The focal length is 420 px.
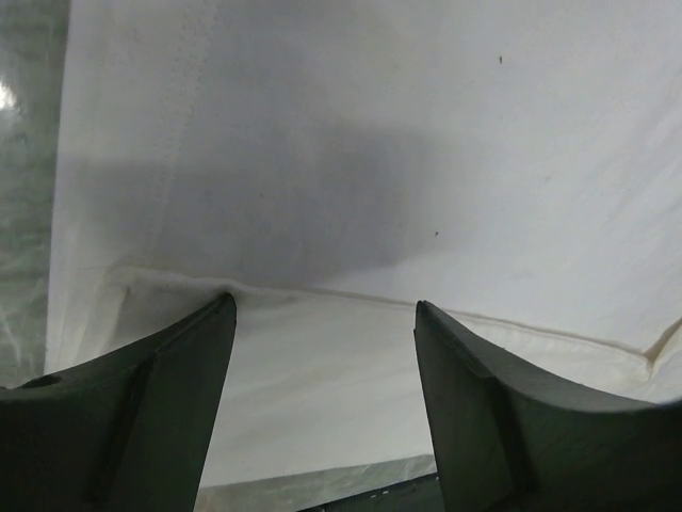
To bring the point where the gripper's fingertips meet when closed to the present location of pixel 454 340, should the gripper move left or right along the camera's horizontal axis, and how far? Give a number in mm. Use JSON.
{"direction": "right", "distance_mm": 34}

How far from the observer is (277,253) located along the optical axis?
0.482ft

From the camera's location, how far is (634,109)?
174 mm

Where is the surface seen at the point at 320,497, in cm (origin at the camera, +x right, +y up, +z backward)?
(-1.3, -16.3, -28.2)

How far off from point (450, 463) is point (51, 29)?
135mm

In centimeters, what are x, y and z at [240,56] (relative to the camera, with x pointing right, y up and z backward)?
(-2.6, 5.2, -10.7)

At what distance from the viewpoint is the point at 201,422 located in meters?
0.118

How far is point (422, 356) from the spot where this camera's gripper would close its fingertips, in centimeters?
3.8

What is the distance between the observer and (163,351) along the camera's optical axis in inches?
3.71

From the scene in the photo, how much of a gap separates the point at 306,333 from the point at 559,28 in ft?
0.478

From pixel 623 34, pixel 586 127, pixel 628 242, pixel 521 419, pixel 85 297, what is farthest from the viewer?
pixel 628 242

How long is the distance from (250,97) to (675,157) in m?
0.213

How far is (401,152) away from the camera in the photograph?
14.3 cm

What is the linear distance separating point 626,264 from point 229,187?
242 millimetres

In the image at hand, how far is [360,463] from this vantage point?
0.274m

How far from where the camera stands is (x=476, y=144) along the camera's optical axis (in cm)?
15.3

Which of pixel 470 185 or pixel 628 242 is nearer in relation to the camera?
pixel 470 185

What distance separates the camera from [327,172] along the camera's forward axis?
13.7 centimetres

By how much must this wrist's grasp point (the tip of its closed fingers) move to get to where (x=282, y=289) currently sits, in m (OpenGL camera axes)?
(-0.015, 0.006, -0.008)

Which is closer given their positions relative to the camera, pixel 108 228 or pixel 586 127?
pixel 108 228

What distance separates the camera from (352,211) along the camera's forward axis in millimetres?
150

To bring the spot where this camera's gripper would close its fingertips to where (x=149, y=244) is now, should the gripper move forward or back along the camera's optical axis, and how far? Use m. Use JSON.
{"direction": "back", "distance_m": 0.023}

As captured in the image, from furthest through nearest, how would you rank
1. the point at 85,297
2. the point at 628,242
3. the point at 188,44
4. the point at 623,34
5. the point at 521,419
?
the point at 628,242
the point at 623,34
the point at 85,297
the point at 188,44
the point at 521,419

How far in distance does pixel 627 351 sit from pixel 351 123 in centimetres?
33.1

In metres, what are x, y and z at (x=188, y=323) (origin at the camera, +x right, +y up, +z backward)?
(-0.042, -0.018, -0.115)

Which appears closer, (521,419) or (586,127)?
(521,419)

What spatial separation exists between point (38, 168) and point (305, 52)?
75 millimetres
